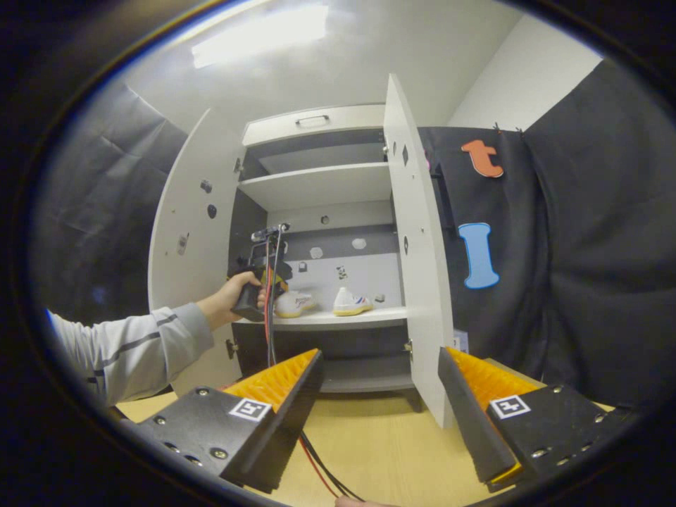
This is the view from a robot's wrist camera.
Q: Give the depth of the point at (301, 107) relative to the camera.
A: 71.8 in
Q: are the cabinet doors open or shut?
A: Both of the tall side doors are open.
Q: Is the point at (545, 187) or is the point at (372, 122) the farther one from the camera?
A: the point at (545, 187)
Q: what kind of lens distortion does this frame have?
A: strong fisheye, dark corners
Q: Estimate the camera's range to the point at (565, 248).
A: 24.4 in
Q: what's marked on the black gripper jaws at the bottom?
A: Each jaw has a black-and-white square fiducial-style tag on it.
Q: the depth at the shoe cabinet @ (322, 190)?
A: 29.7 in
